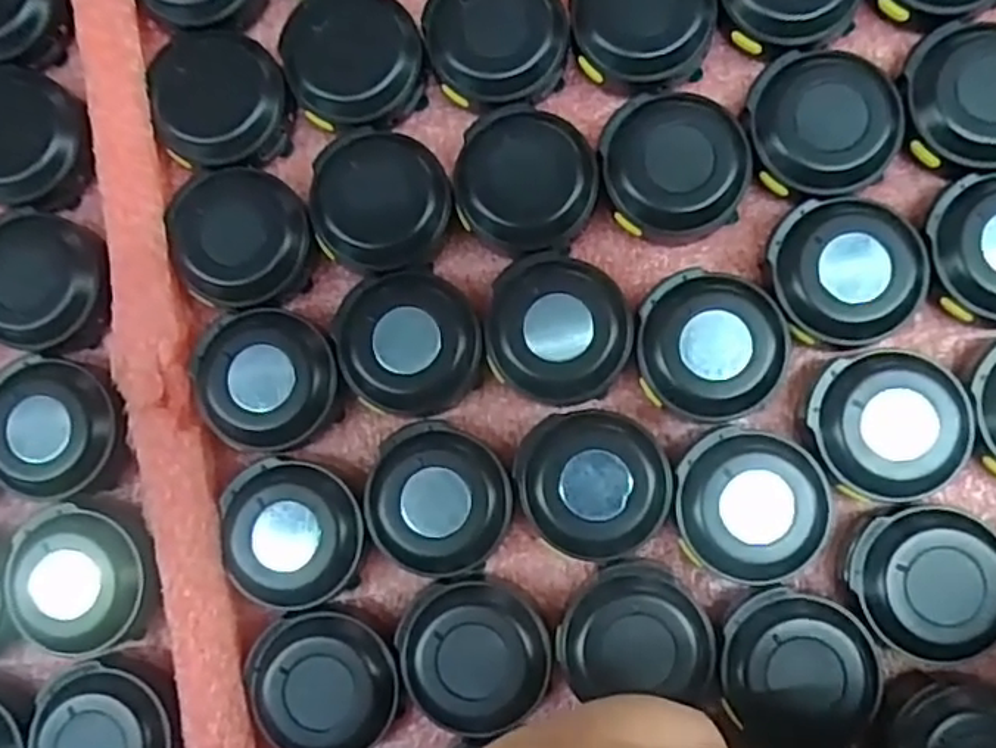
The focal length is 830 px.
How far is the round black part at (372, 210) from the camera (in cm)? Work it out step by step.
Opposite edges: (308, 202), (452, 201)
True size ≈ 3.0 cm
Apparent size = √((452 − 308)² + (202 − 201)²) = 144 px
Distance = focal length × true size / apparent size = 830 × 3.0 / 144 = 17.3 cm
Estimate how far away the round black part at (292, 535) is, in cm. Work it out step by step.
Opposite edges: (290, 458), (290, 611)
True size ≈ 3.1 cm
Apparent size = 611 − 458 = 153 px
Distance = focal length × true size / apparent size = 830 × 3.1 / 153 = 16.8 cm
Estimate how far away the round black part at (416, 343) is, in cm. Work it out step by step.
Opposite edges: (333, 341), (482, 341)
True size ≈ 3.1 cm
Apparent size = 482 − 333 = 149 px
Distance = focal length × true size / apparent size = 830 × 3.1 / 149 = 17.3 cm
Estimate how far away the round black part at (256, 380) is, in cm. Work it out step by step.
Opposite edges: (193, 380), (339, 380)
True size ≈ 3.1 cm
Apparent size = 339 − 193 = 146 px
Distance = focal length × true size / apparent size = 830 × 3.1 / 146 = 17.6 cm
